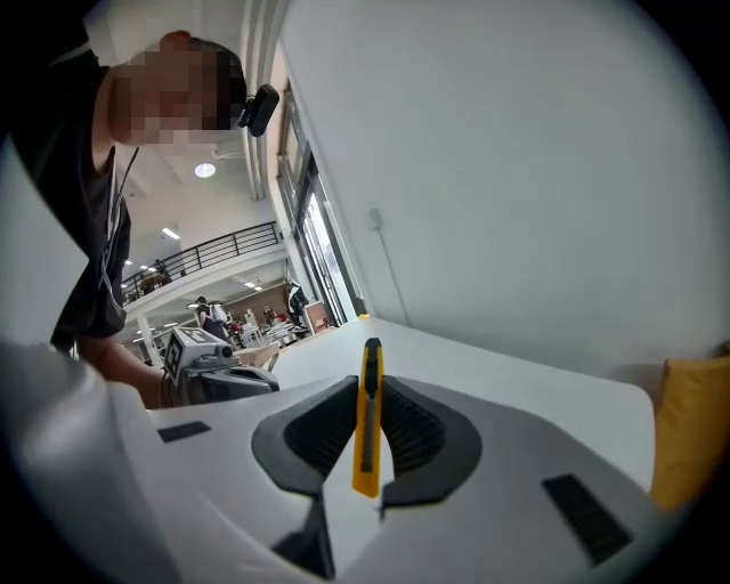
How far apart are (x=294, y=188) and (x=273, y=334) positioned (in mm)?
3120

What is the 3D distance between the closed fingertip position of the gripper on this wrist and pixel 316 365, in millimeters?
585

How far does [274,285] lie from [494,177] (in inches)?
241.63

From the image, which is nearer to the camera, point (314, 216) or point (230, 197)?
point (314, 216)

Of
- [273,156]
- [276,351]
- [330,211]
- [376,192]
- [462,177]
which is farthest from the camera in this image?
[273,156]

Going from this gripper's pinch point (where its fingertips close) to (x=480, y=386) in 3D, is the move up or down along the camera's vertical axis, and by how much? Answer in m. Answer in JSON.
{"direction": "down", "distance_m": 0.119}

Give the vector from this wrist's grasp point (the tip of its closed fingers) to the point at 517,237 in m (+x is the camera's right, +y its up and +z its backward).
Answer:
(0.361, 0.185, -0.216)

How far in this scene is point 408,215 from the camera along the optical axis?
59.3 cm

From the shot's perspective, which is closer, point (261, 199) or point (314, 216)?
point (314, 216)

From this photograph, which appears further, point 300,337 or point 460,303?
point 300,337

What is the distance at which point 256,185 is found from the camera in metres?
3.88

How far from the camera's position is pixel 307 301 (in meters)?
3.76

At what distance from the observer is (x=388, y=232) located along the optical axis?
72.2cm

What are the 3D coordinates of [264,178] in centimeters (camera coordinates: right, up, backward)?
(-292.5, 319.6, -379.2)

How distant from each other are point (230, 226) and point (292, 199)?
2.83 metres

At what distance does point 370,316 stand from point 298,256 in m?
3.57

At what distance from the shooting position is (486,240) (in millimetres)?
395

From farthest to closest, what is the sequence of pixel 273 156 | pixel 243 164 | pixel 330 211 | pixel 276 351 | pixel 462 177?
pixel 243 164 > pixel 273 156 > pixel 330 211 > pixel 276 351 > pixel 462 177

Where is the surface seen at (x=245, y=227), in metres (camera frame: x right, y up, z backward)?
(-3.730, 1.987, -4.331)

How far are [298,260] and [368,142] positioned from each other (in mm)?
3843

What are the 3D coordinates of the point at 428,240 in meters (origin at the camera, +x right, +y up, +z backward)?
(0.206, 0.185, -0.564)

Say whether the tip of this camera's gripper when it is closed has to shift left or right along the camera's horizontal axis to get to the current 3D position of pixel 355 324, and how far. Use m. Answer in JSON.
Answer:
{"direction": "left", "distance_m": 0.076}

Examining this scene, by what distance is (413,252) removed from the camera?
2.116 ft

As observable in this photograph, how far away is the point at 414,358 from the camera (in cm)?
43.7

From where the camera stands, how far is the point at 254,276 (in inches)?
198.01

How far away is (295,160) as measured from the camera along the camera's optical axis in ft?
8.95

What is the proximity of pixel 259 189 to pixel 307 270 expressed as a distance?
300.5 centimetres
